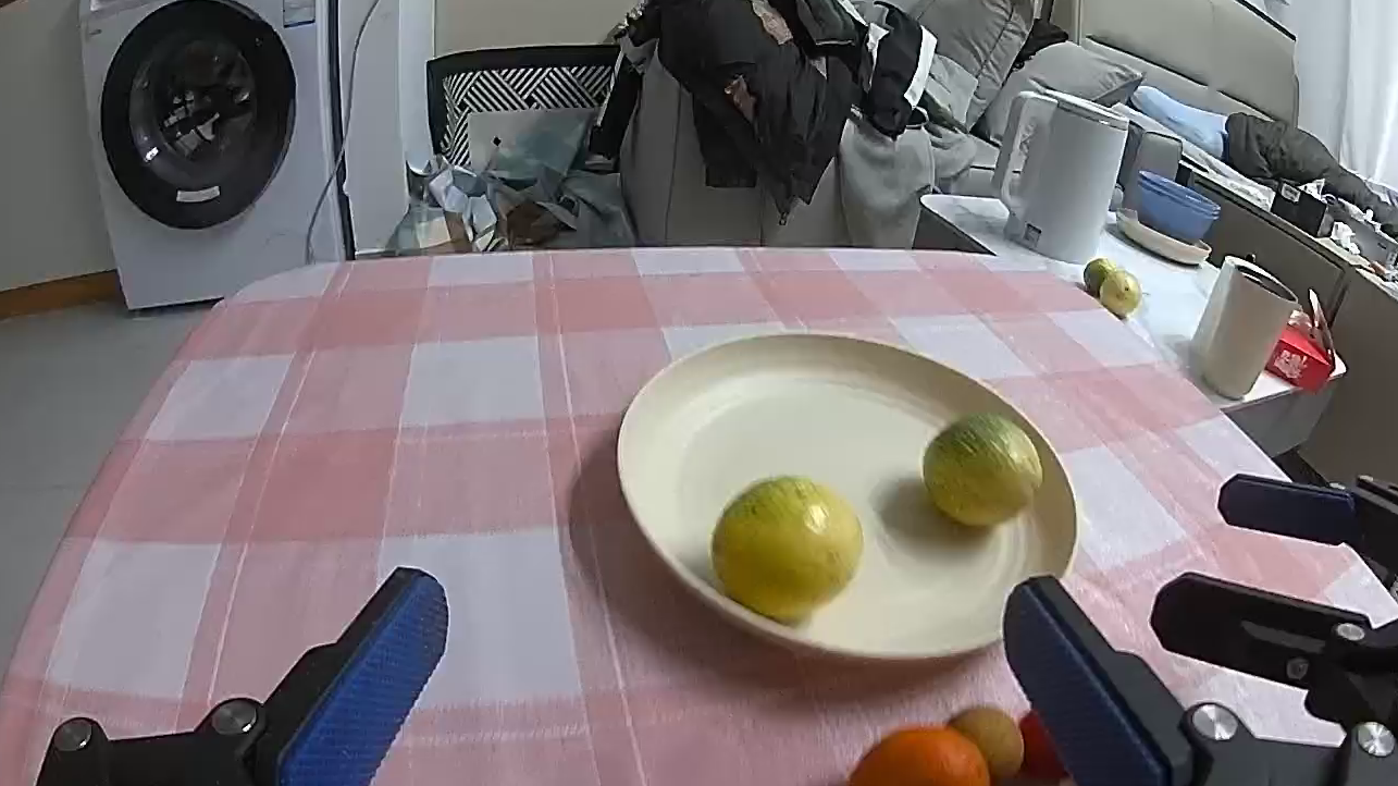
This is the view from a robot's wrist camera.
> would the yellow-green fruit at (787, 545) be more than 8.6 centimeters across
No.
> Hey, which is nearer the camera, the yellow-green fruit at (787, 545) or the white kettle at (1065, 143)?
yellow-green fruit
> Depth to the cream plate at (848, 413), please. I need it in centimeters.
33.2
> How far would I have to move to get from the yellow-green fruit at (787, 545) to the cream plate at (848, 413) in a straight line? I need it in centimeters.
14.1
